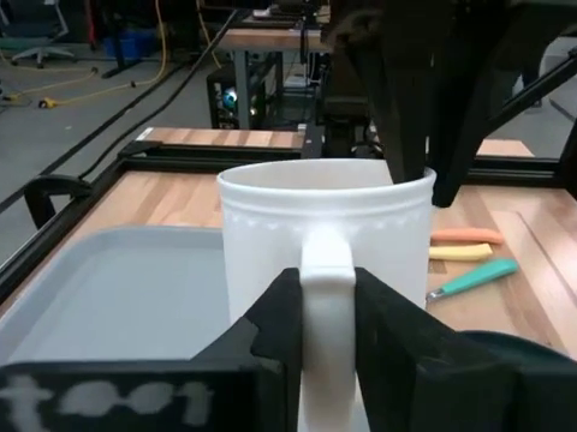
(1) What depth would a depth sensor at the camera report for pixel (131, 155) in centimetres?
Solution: Around 68.9 cm.
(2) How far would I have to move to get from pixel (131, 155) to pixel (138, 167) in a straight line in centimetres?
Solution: Around 2.9 cm.
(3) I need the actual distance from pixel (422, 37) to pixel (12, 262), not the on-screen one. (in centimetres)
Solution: Around 51.4 cm.
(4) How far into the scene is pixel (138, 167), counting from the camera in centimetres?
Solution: Around 68.0 cm.
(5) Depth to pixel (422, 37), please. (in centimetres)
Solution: Around 12.3 cm.
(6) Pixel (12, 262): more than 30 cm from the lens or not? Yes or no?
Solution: Yes.
